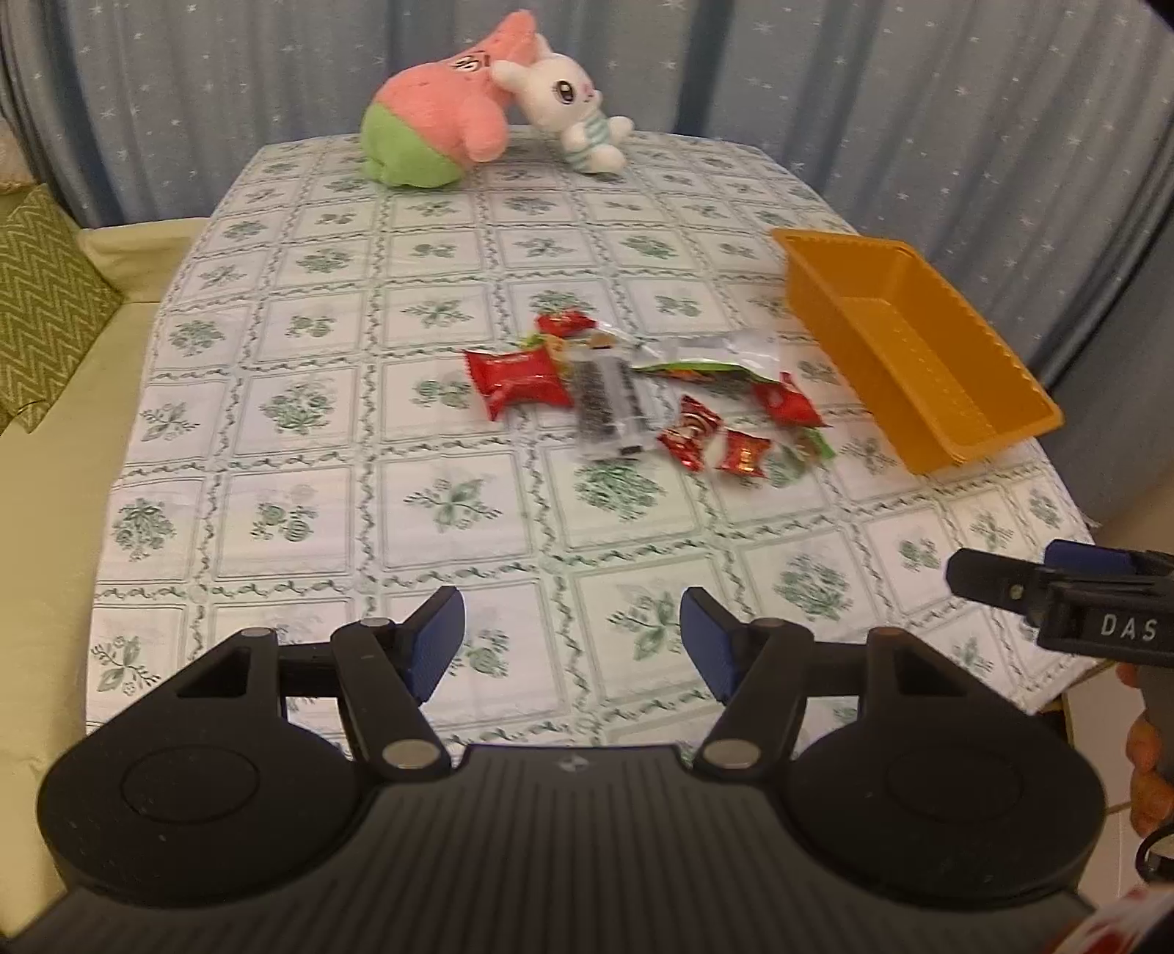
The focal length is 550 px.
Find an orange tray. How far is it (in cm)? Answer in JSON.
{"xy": [952, 395], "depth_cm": 44.3}
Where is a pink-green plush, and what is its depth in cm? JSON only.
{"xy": [434, 120], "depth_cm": 45.5}
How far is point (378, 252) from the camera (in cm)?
44.7
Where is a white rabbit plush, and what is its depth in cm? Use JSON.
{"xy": [556, 94], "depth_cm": 49.5}
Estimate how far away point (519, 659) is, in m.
0.263
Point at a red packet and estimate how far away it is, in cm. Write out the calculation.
Pixel: (519, 376)
Endpoints: (475, 386), (557, 372)
Size in the image = sqrt((557 - 475)^2 + (386 - 372)^2) = 83 px
Real size: about 5.4 cm
Distance = focal length * real size / size in the image = 550 * 5.4 / 83 = 35.8 cm
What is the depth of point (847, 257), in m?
0.479
